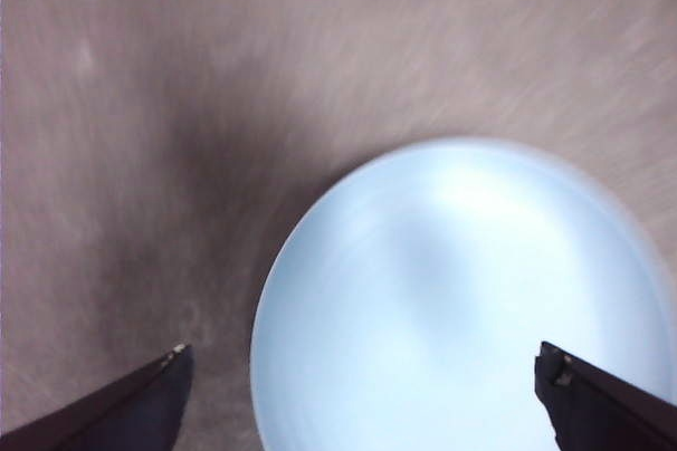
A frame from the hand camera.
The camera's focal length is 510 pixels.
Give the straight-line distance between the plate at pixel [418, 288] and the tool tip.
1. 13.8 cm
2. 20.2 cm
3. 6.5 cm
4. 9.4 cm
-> 1
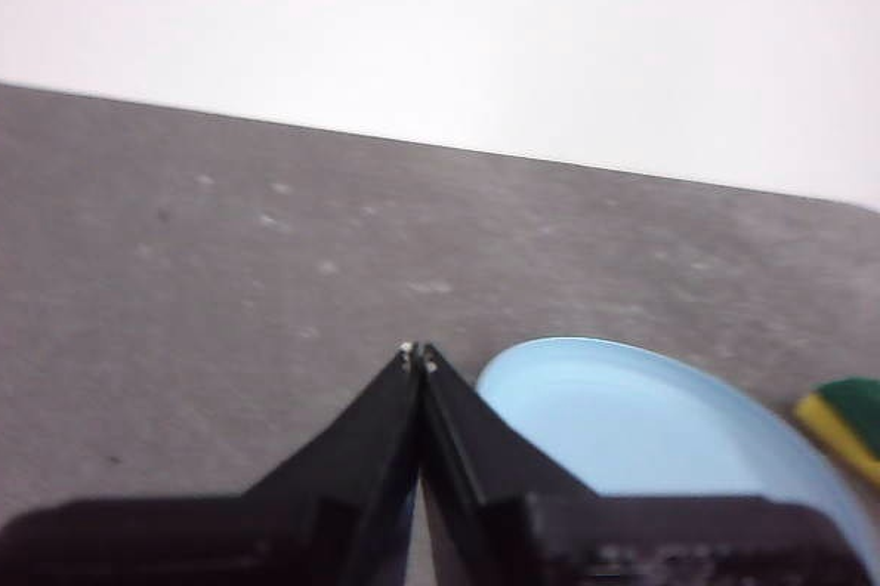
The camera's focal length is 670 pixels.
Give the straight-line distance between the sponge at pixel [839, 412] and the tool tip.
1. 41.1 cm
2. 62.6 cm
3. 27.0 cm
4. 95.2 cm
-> 1
